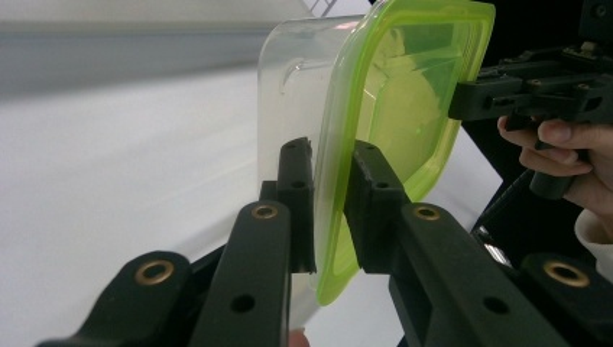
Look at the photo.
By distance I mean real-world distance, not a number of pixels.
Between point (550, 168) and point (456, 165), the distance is 0.203 m.
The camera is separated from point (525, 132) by 0.231 m.
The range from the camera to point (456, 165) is 0.432 m.
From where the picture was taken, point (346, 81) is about 0.092 m away.
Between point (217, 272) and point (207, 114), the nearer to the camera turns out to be point (217, 272).
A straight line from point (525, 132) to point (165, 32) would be 0.292 m long.
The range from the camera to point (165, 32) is 0.256 m.
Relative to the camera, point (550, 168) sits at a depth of 0.231 m.
